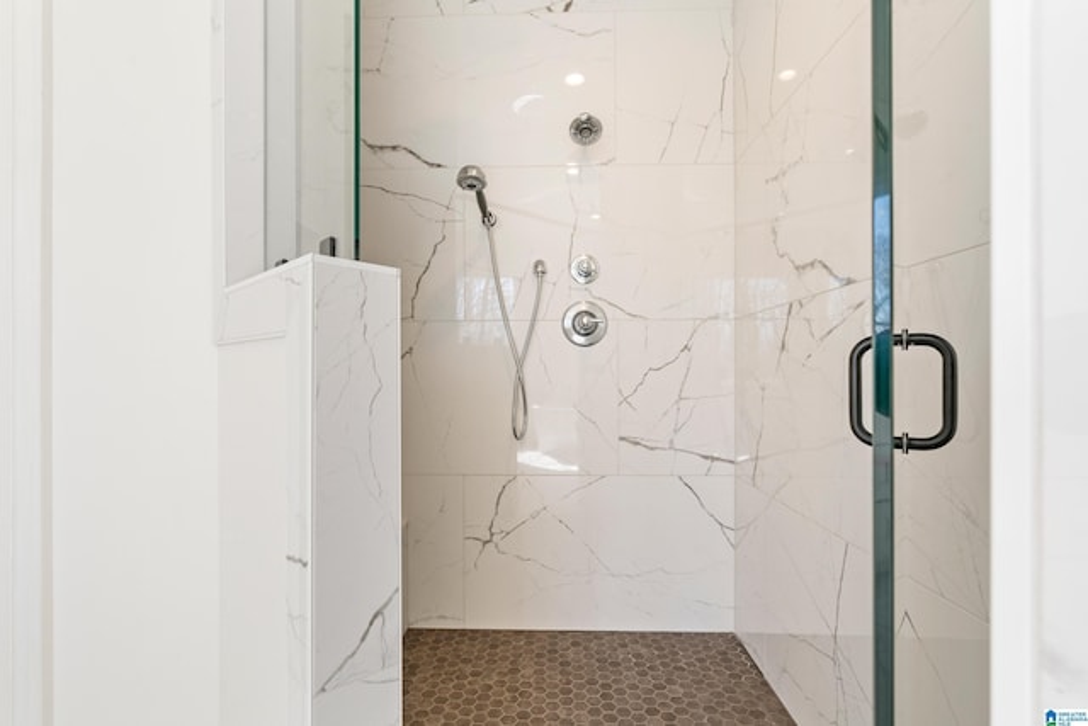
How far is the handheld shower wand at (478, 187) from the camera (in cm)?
163.5
